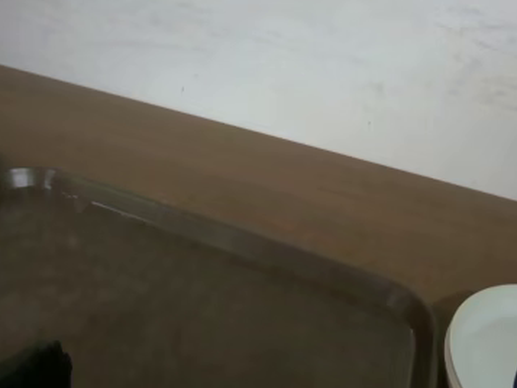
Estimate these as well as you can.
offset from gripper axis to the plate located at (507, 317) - Right: 0.173 meters, down: 0.175 meters
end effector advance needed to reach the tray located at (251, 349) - 0.172 meters
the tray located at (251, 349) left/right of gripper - Left
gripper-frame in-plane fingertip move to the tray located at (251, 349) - Left: 0.027 meters, down: 0.156 meters
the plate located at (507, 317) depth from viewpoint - 0.375 meters
